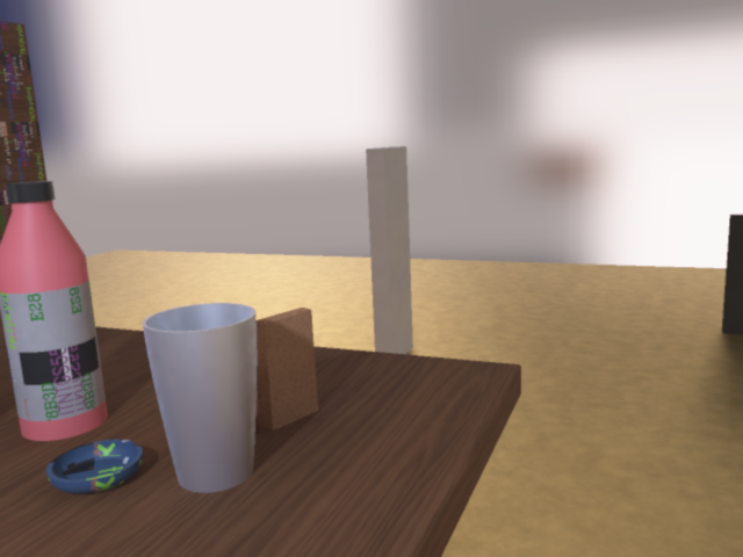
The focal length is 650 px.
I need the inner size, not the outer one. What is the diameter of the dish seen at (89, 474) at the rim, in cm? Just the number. 4.9
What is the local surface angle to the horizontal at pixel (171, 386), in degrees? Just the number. 85
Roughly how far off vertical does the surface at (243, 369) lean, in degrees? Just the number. 5
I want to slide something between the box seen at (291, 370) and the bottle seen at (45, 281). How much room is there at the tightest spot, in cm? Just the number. 12.5
